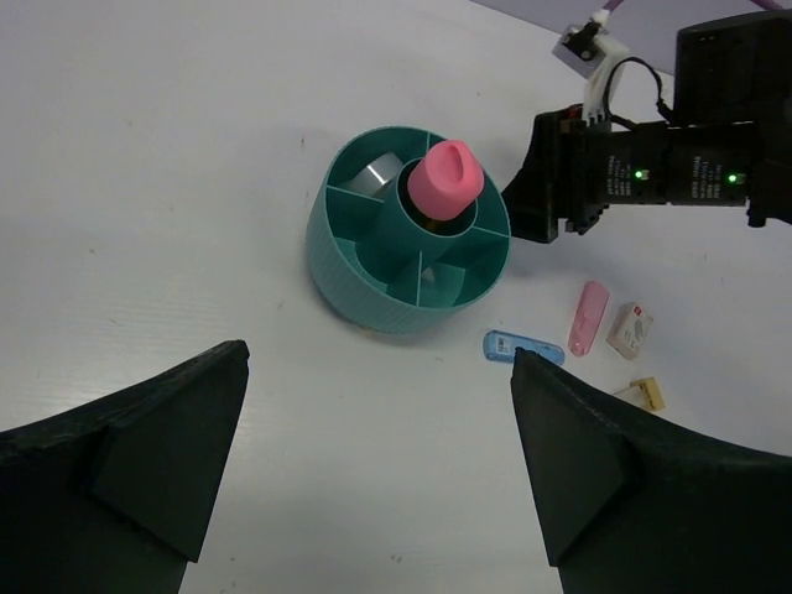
fingertip-to-pink glue stick at column 446, row 181 lateral offset	right by 4 centimeters
distance from fingertips to the round teal organiser at column 371, row 292	18 centimeters
end effector to the pink glue stick at column 446, row 181 axial	16 centimeters
